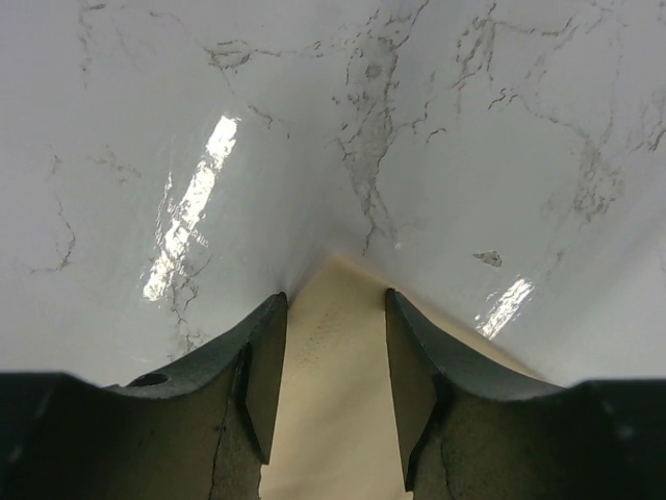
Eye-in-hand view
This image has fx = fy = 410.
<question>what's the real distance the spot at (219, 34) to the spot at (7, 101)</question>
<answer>6.6cm</answer>
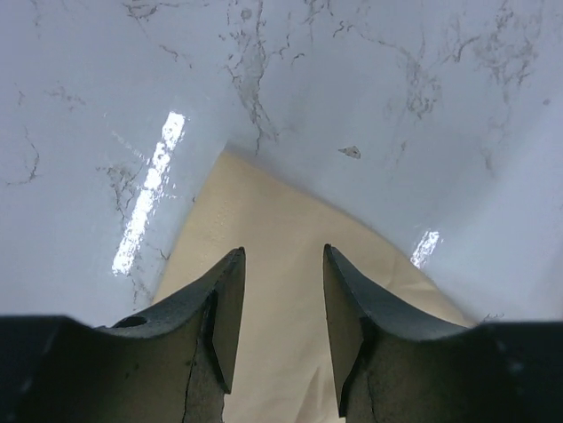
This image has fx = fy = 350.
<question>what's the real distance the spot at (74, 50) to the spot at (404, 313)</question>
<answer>16.2cm</answer>
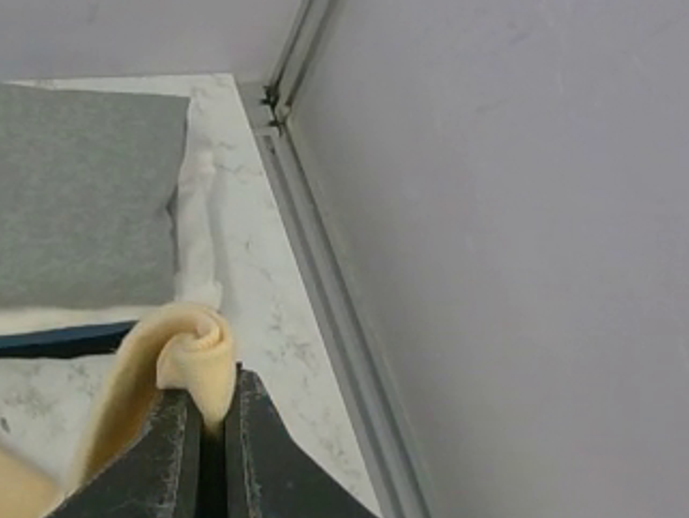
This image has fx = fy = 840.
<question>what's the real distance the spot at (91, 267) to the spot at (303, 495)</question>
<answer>51.2cm</answer>
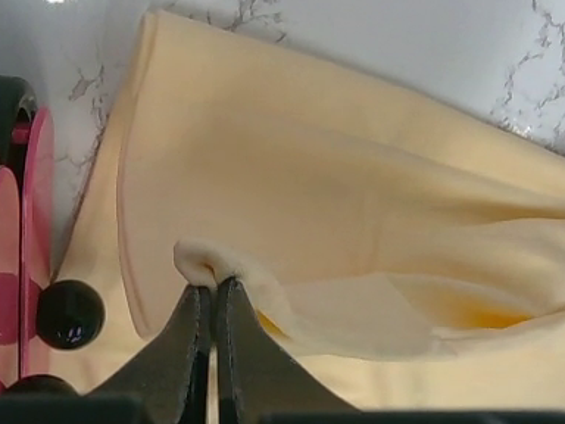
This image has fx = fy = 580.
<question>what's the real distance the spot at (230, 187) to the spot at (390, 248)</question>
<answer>8.3cm</answer>
